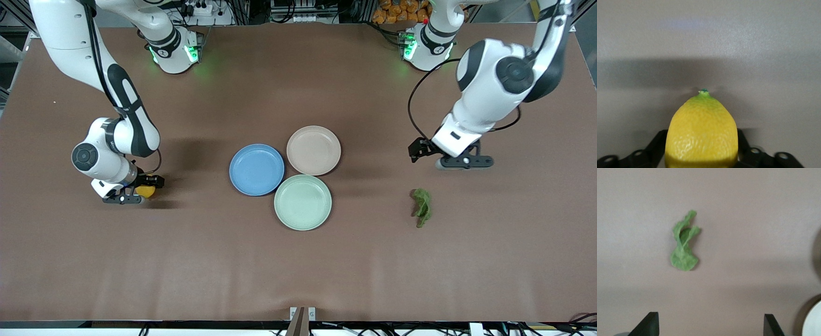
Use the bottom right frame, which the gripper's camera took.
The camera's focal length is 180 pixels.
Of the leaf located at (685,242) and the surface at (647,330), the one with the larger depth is the leaf located at (685,242).
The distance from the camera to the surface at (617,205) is 0.421 meters.
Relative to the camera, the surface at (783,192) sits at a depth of 0.410 meters.
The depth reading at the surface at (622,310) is 0.431 meters.
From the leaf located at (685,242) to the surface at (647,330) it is 0.264 meters.
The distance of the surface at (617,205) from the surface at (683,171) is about 0.168 meters.
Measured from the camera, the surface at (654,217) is 0.420 meters away.
